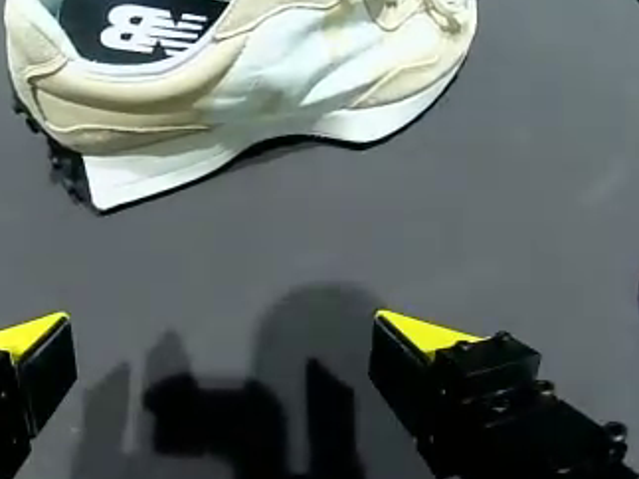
From the look of it, the spot at pixel 196,363 is 18.9 centimeters from the camera.
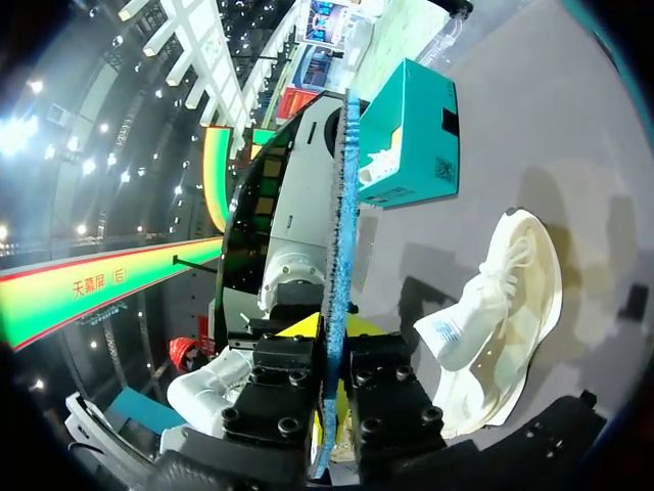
From the look of it, the spot at pixel 493,158 is 27.2 centimeters from the camera.
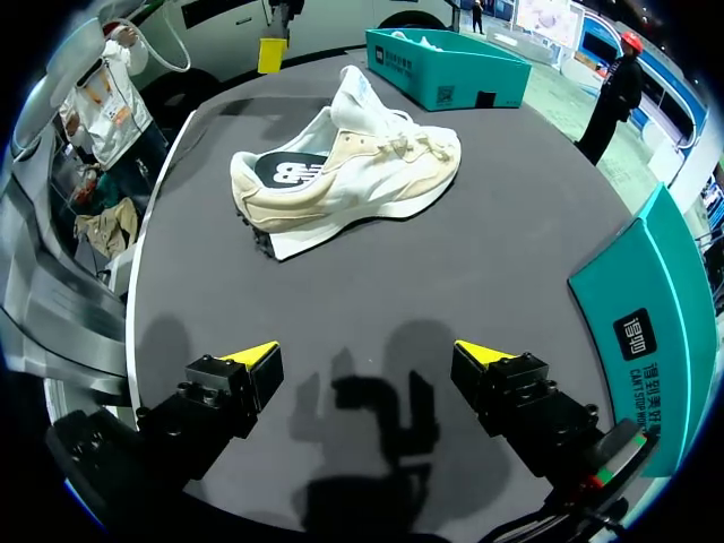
From the look of it, the spot at pixel 268,166 is 21.6 centimeters from the camera.
